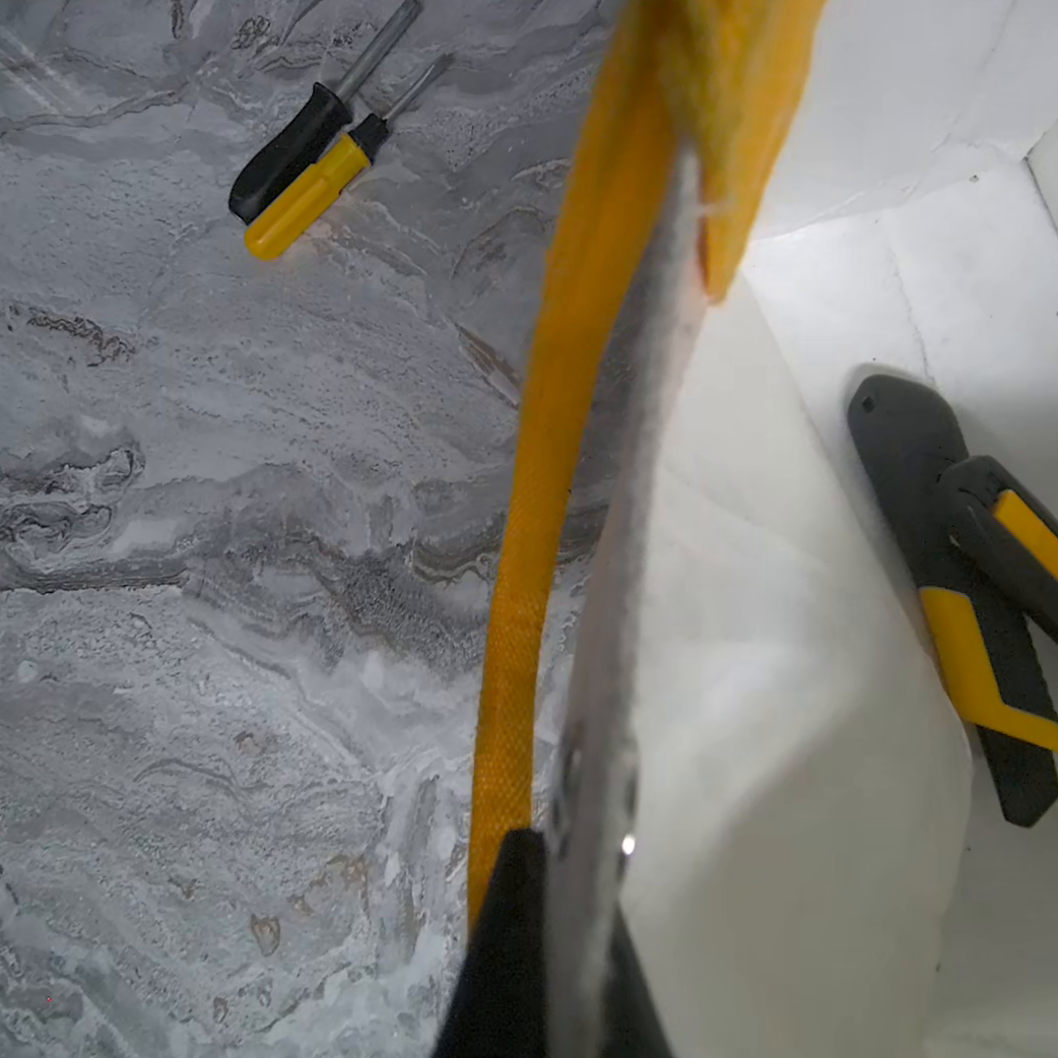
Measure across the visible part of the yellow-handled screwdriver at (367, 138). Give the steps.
Physical span ≈ 14.0 cm
Opposite edges: (251, 252), (450, 58)
Span in pixels = √((450 - 251)² + (252 - 58)²) = 278 px
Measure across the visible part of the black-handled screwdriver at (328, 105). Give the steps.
Physical span ≈ 14.5 cm
Opposite edges: (237, 215), (418, 0)
Span in pixels = √((418 - 237)² + (215 - 0)²) = 281 px
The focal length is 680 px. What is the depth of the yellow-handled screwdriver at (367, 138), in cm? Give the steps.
Depth = focal length × physical span / span in pixels = 680 × 14.0 / 278 = 34.2 cm
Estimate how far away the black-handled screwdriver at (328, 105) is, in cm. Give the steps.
Depth = focal length × physical span / span in pixels = 680 × 14.5 / 281 = 35.1 cm
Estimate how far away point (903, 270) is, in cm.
28.3
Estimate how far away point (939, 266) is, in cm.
28.0
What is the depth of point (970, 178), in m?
0.28
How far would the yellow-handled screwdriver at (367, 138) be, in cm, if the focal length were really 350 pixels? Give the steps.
Depth = focal length × physical span / span in pixels = 350 × 14.0 / 278 = 17.6 cm
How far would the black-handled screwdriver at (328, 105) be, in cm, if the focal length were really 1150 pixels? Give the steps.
Depth = focal length × physical span / span in pixels = 1150 × 14.5 / 281 = 59.3 cm
